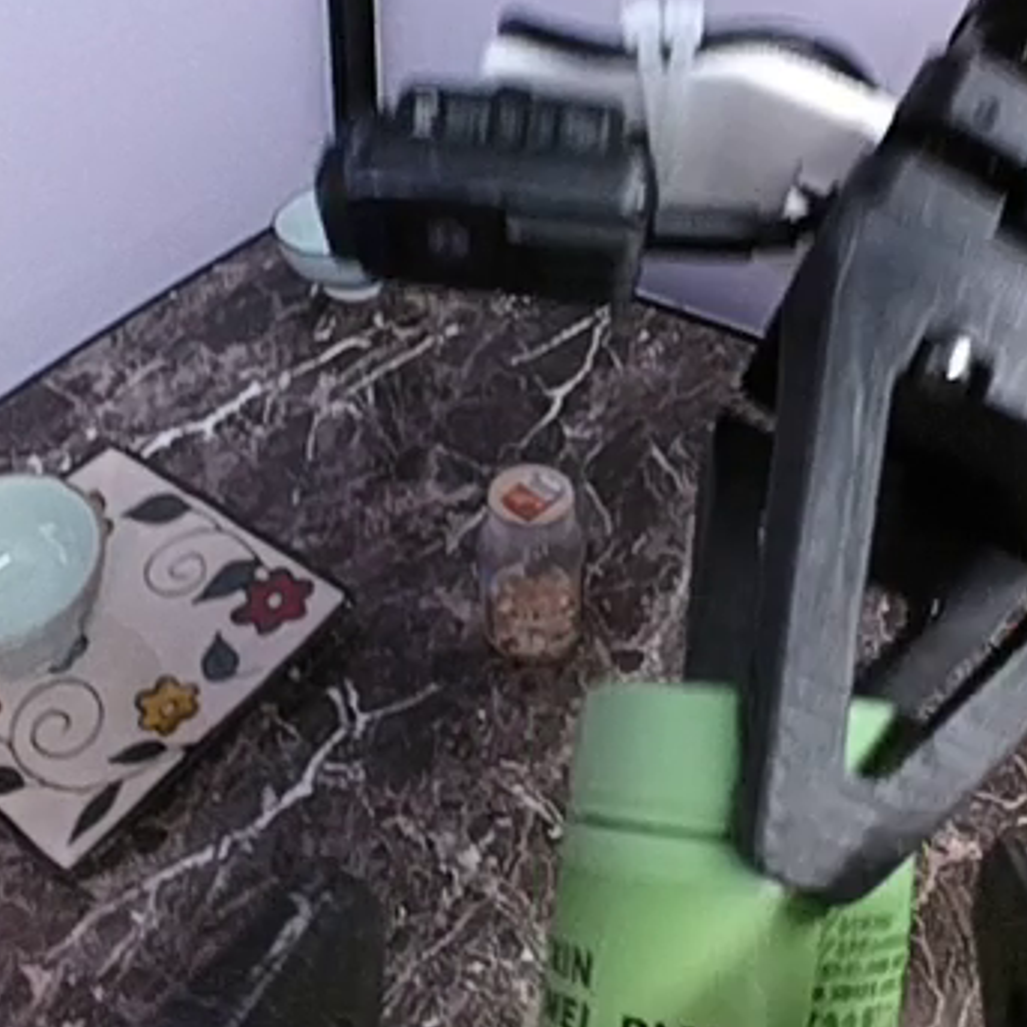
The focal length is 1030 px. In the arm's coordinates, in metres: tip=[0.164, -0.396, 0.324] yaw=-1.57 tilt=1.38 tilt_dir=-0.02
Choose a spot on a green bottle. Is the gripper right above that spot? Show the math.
Green bottle: at (693, 965)
Going straight down, the gripper lands at: (661, 998)
Error right in the image ~ 0.003 m
Error up in the image ~ 0.004 m
Image right, in the arm's axes = (cos(yaw), sin(yaw)) = (cos(-1.57), sin(-1.57)) = (0.001, -1.000)
Image up, in the arm's axes = (-sin(yaw), cos(yaw)) = (1.000, 0.001)
Move = error right * image right + error up * image up = 0.003 * (0.001, -1.000) + 0.004 * (1.000, 0.001) = (0.004, -0.003) m
Goal = tip + move = (0.164, -0.396) + (0.004, -0.003) = (0.168, -0.399) m
Distance to move = sqrt(0.004**2 + (-0.003)**2) = 0.005 m
Lined up (within 0.02 m)? 0.005 < 0.02, so yes
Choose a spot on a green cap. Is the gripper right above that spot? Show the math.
Green cap: at (660, 747)
Going straight down, the gripper lands at: (661, 998)
Error right in the image ~ -0.001 m
Error up in the image ~ 0.029 m
Image right, in the arm's axes = (cos(yaw), sin(yaw)) = (cos(-1.57), sin(-1.57)) = (0.001, -1.000)
Image up, in the arm's axes = (-sin(yaw), cos(yaw)) = (1.000, 0.001)
Move = error right * image right + error up * image up = -0.001 * (0.001, -1.000) + 0.029 * (1.000, 0.001) = (0.029, 0.001) m
Goal = tip + move = (0.164, -0.396) + (0.029, 0.001) = (0.193, -0.395) m
Distance to move = sqrt(0.029**2 + 0.001**2) = 0.029 m
Lined up (within 0.02 m)? 0.029 >= 0.02, so no
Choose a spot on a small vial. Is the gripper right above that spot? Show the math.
Small vial: at (534, 531)
Going straight down, the gripper lands at: (661, 998)
Error right in the image ~ -0.041 m
Error up in the image ~ 0.279 m
Image right, in the arm's axes = (cos(yaw), sin(yaw)) = (cos(-1.57), sin(-1.57)) = (0.001, -1.000)
Image up, in the arm's axes = (-sin(yaw), cos(yaw)) = (1.000, 0.001)
Move = error right * image right + error up * image up = -0.041 * (0.001, -1.000) + 0.279 * (1.000, 0.001) = (0.279, 0.041) m
Goal = tip + move = (0.164, -0.396) + (0.279, 0.041) = (0.443, -0.355) m
Distance to move = sqrt(0.279**2 + 0.041**2) = 0.282 m
Lined up (within 0.02 m)? 0.282 >= 0.02, so no
